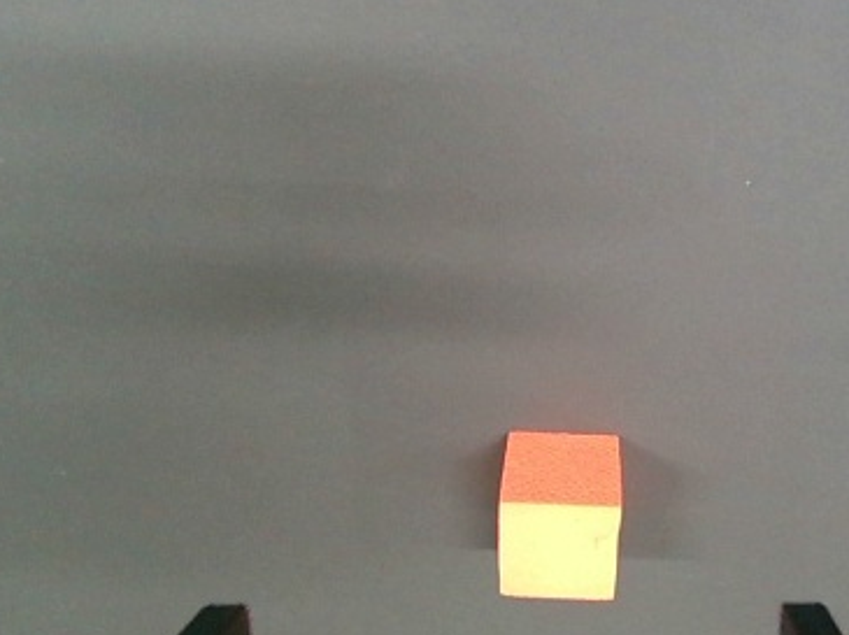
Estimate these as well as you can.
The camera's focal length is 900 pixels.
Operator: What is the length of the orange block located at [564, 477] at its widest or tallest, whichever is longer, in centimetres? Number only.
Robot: 8.5
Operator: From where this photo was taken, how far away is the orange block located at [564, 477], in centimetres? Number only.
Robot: 45.8
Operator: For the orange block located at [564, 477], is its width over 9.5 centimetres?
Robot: No.
